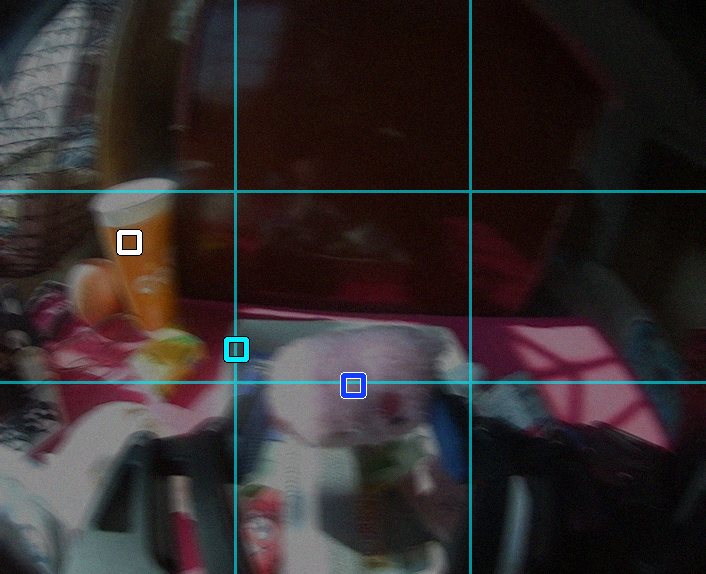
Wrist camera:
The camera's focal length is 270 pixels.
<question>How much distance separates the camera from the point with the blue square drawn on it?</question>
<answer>Roughly 87 mm from the viewpoint.</answer>
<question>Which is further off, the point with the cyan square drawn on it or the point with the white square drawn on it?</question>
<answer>It would be the point with the cyan square drawn on it.</answer>
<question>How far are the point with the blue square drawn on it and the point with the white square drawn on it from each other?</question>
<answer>That's roughly 237 mm.</answer>
